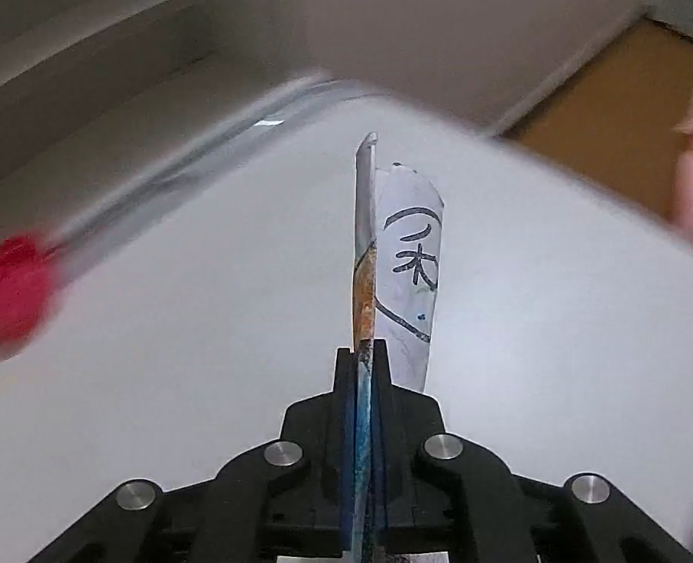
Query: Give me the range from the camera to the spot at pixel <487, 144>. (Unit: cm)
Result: 33.8 cm
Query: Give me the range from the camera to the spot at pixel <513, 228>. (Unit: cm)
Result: 28.3 cm
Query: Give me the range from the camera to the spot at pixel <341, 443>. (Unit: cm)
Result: 8.8 cm
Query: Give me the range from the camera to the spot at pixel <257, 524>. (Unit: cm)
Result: 6.5 cm
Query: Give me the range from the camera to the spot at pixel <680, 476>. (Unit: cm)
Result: 17.3 cm
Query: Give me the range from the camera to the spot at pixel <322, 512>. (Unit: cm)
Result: 7.3 cm
